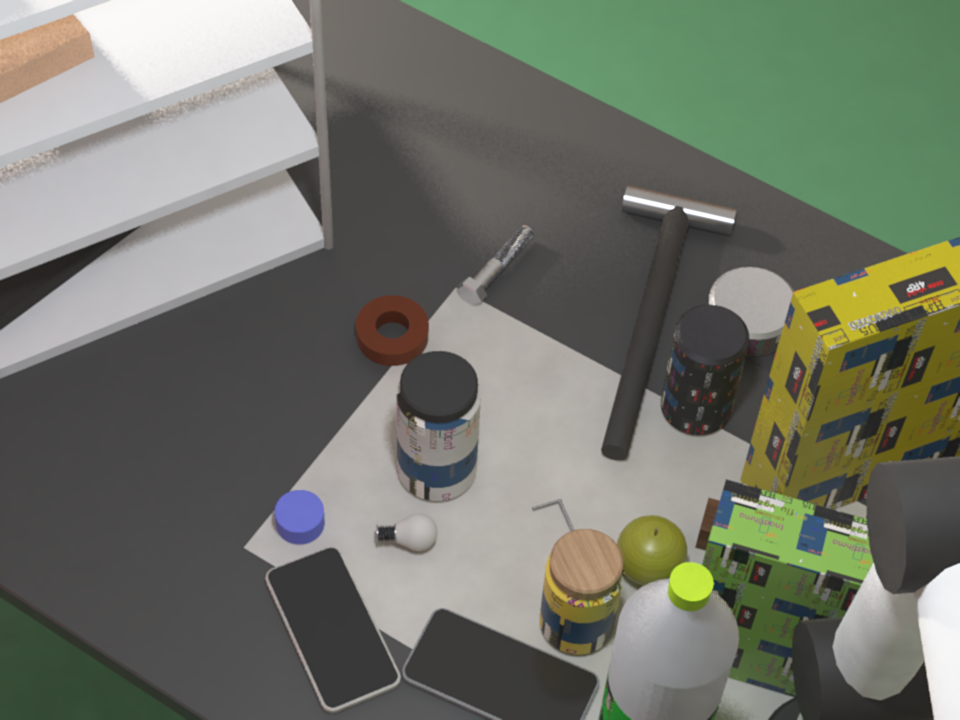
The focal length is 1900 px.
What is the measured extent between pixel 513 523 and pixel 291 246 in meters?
0.36

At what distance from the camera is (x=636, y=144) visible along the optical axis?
1946mm

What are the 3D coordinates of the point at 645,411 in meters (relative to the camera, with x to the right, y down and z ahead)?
(0.154, 0.048, 1.760)

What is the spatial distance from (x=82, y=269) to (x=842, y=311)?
0.75 m

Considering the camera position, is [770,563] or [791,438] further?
[791,438]

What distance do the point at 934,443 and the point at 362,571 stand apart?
1.697 ft

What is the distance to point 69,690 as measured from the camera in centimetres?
244.8

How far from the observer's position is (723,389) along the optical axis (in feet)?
5.53

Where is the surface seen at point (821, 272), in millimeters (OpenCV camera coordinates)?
(335, -86, 1859)

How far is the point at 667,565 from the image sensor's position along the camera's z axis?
161.8 centimetres

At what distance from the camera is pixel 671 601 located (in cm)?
131.8

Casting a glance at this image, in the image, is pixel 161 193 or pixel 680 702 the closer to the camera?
pixel 680 702

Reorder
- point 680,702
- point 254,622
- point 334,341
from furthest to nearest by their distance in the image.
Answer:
point 334,341 > point 254,622 > point 680,702

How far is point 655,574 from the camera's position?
1.62 m

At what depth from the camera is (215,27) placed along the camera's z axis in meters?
1.63

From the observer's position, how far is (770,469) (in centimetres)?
164.3

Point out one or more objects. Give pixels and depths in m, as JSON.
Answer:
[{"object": "cylinder", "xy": [299, 517], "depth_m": 1.658}]

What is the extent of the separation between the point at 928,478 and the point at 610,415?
0.60m
